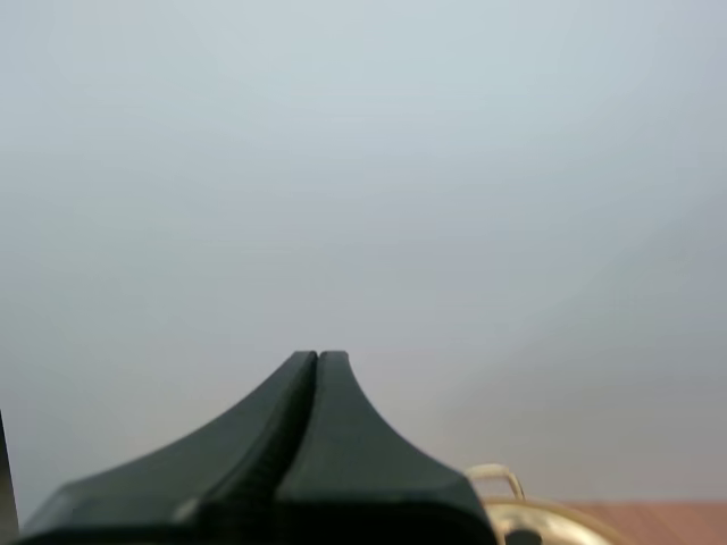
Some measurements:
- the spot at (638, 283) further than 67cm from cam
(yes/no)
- no
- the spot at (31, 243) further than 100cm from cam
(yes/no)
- no
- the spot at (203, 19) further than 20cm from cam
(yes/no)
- yes
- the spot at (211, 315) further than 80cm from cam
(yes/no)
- no
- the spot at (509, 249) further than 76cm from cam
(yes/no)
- no
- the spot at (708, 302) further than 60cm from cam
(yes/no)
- no
